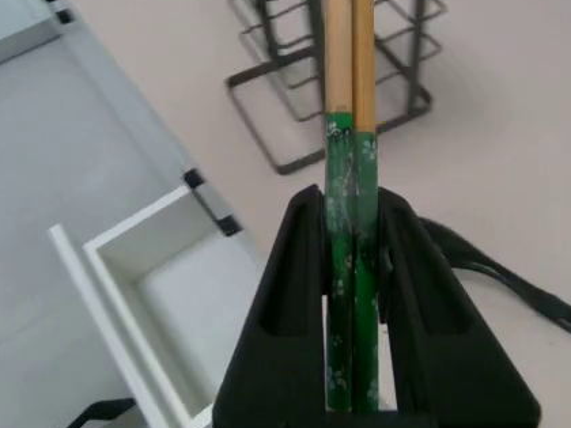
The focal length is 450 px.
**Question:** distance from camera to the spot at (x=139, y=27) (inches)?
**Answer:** 16.8 in

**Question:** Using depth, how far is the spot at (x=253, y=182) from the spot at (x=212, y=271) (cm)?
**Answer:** 40.3 cm

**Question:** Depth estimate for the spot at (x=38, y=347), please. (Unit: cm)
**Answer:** 105.7 cm

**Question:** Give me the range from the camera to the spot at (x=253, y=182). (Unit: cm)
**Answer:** 35.2 cm

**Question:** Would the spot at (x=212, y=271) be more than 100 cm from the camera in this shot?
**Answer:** no

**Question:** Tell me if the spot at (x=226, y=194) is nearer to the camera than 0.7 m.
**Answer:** yes

